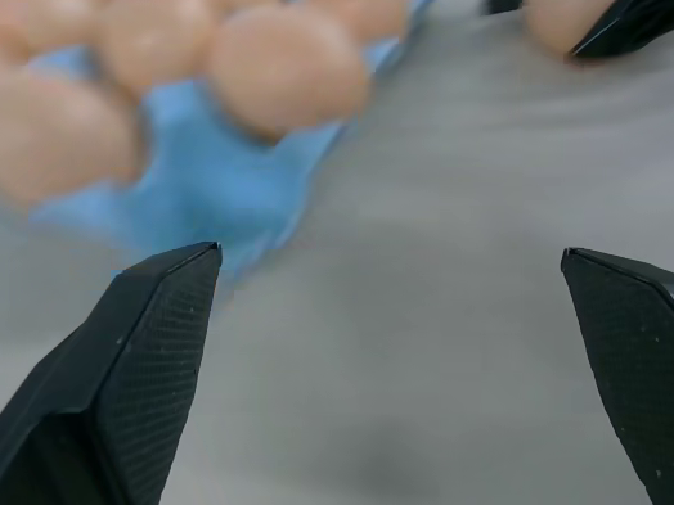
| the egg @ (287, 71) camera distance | 14.8 cm |
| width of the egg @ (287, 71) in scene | 4.7 cm |
